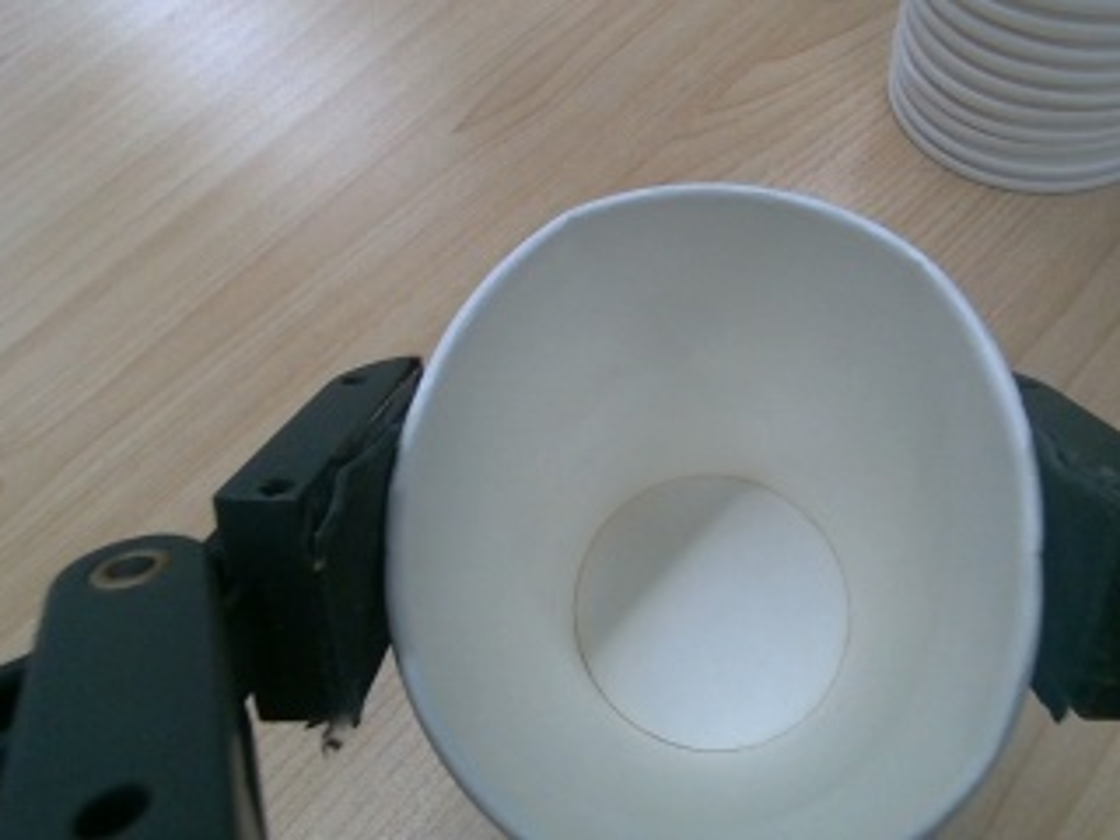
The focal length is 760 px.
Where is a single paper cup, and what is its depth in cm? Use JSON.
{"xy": [715, 526], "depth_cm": 14.0}
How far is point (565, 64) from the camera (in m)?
0.224
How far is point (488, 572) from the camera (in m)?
0.099
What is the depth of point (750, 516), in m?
0.138
